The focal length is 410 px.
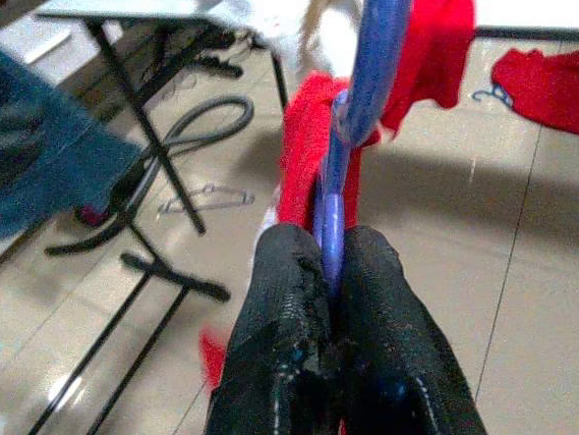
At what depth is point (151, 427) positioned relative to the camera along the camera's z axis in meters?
0.882

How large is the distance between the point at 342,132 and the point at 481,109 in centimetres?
126.8

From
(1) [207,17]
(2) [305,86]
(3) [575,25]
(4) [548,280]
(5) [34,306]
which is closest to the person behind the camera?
(2) [305,86]

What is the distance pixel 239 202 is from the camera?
1.191 metres

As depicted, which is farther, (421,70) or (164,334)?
(164,334)

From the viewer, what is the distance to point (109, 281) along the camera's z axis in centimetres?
110.5

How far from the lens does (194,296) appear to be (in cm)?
103.2

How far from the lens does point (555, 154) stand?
3.314 feet

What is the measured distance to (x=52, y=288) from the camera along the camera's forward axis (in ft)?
3.806

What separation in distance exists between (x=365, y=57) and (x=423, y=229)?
99.6cm

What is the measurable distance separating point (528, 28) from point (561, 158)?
30.94 inches

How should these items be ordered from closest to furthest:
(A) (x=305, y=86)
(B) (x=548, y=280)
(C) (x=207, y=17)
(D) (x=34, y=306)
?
(A) (x=305, y=86)
(C) (x=207, y=17)
(B) (x=548, y=280)
(D) (x=34, y=306)

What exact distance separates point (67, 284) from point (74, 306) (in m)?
0.086

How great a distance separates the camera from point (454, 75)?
427 millimetres

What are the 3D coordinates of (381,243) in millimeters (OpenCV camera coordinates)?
(18, 5, 82)

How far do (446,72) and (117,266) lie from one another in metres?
0.986

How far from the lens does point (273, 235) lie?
8.3cm

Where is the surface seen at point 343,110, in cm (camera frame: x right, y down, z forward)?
(0.9, -1.7, 6.6)

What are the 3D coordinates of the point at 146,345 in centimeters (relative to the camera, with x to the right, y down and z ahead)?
(-33.3, 29.8, 97.0)

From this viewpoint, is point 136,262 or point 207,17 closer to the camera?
point 207,17

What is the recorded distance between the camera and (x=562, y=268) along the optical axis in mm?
863

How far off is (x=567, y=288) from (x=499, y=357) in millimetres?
209

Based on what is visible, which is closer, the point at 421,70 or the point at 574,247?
the point at 421,70
